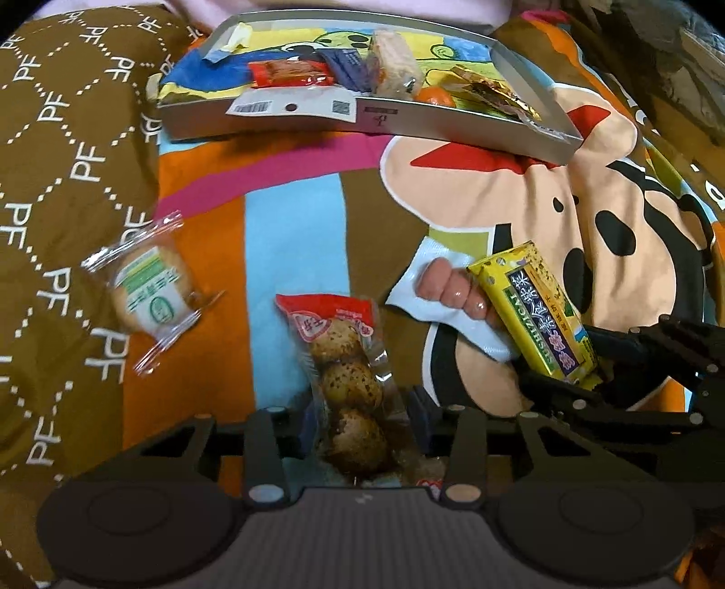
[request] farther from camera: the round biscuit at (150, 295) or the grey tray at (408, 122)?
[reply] The grey tray.
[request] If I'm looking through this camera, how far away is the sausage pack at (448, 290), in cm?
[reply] ~19.8 cm.
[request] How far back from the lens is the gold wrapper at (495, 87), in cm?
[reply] ~24.4 cm.
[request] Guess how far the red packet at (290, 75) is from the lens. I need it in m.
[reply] ~0.183 m.
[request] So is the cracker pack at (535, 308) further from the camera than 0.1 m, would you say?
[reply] Yes.
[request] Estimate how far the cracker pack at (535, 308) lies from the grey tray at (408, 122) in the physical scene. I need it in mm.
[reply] ~157 mm.
